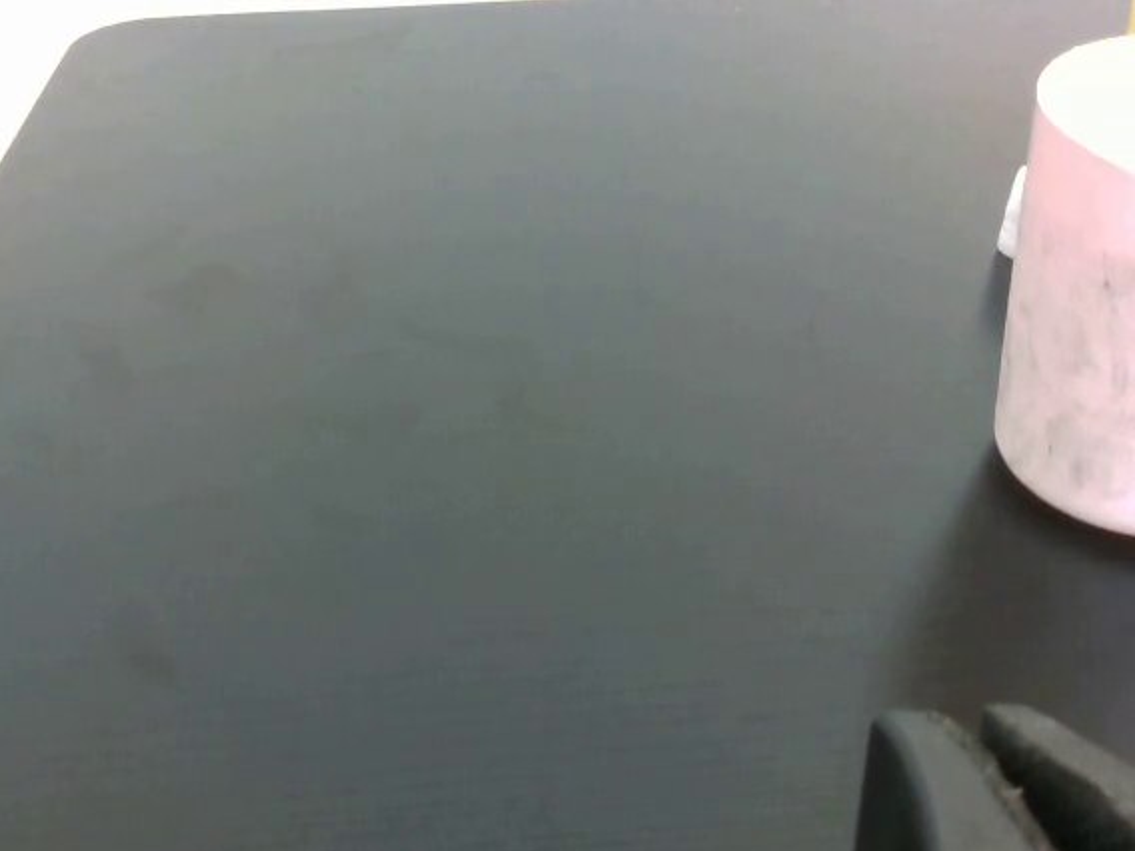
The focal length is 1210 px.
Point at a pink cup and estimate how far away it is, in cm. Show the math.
Location: (1066, 388)
Endpoints: (1065, 54), (1065, 510)
Size in pixels = 510 - 54 = 456 px
Real size ~ 11.5 cm
Depth = focal length * real size / size in pixels = 1210 * 11.5 / 456 = 30.5 cm
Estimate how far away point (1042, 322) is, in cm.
28.4
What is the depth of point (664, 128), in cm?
45.6
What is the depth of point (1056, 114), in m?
0.282
